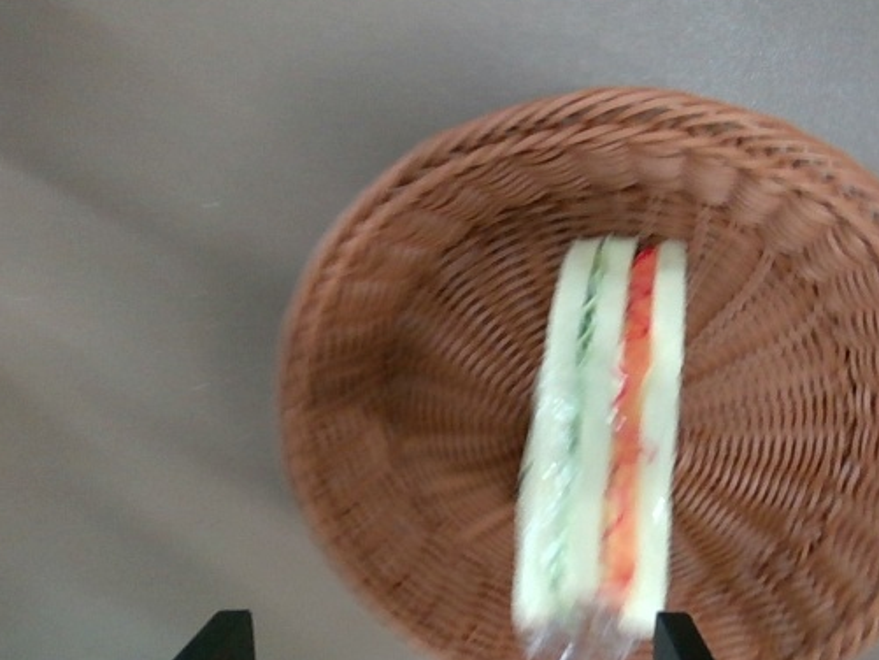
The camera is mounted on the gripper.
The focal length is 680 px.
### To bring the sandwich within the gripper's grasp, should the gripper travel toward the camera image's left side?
No

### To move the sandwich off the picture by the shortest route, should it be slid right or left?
Right

